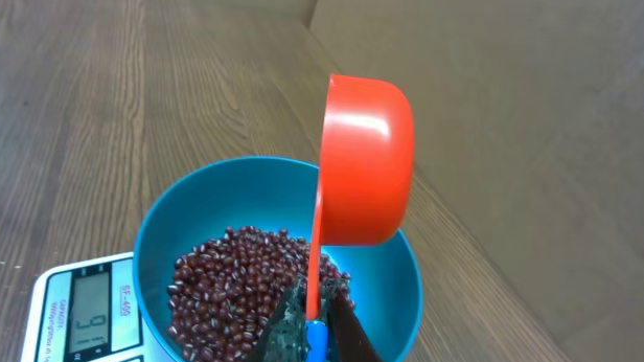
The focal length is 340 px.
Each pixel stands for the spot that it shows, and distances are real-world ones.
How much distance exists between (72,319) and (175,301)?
7.2 centimetres

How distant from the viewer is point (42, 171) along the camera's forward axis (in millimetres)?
310

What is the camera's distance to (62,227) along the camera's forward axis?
0.276 metres

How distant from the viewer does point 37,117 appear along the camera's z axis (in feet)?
1.167

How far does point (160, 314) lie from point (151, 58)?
0.456 meters

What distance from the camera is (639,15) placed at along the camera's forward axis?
0.286 m

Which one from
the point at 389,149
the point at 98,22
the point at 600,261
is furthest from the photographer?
the point at 98,22

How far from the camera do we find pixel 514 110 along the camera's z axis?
0.383 meters

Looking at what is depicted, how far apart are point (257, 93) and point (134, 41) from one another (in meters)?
0.218

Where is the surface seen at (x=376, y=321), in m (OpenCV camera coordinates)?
(0.037, 0.095, 0.231)

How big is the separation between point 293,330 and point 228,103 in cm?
46.8

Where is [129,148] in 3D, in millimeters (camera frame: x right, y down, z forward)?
(-208, -36, 365)

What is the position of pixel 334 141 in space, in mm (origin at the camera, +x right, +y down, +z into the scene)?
(4, -12, 100)

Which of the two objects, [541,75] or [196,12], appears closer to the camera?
[541,75]

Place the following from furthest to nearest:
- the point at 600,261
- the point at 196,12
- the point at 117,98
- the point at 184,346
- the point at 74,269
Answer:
the point at 196,12, the point at 117,98, the point at 600,261, the point at 74,269, the point at 184,346

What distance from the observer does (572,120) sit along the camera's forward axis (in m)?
0.331

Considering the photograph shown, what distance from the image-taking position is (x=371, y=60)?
2.068ft

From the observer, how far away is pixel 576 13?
327 mm

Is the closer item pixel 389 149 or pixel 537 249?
pixel 389 149

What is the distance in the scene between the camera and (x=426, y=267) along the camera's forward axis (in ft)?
1.219

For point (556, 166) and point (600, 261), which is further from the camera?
point (556, 166)

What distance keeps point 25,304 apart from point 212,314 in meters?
0.134

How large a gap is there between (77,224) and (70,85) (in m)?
0.227
